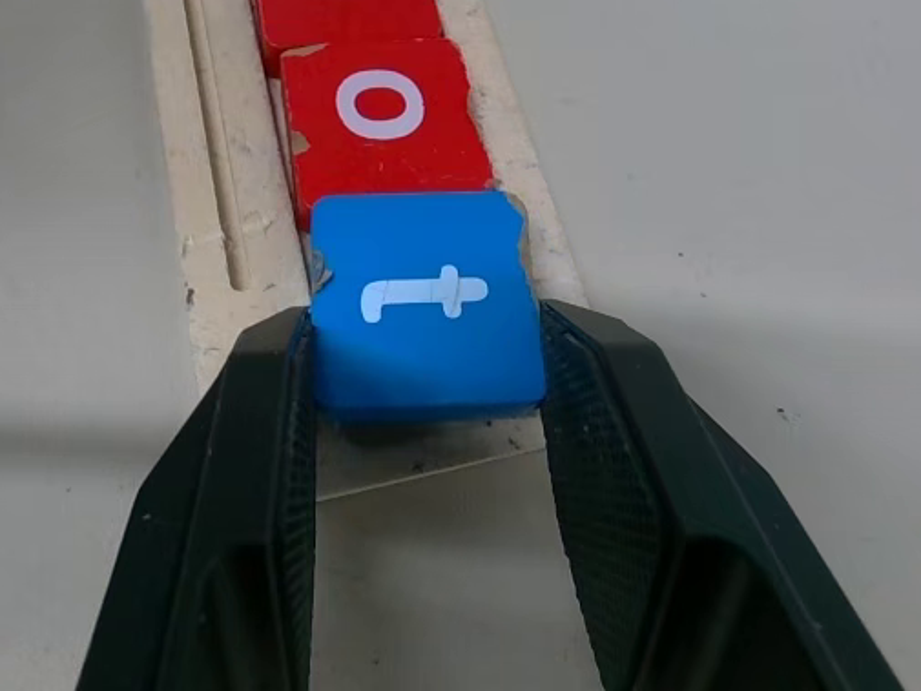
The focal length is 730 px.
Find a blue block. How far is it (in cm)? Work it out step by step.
Position in the image: (424, 303)
Edge pixels: (423, 193), (431, 421)
Size in the image = sqrt((431 - 423)^2 + (421 - 193)^2) = 228 px
Physical size ≈ 3.1 cm
Distance = focal length * physical size / size in the image = 730 * 3.1 / 228 = 9.9 cm
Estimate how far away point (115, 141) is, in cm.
11.8
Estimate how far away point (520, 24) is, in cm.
13.2
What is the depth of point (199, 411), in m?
0.07
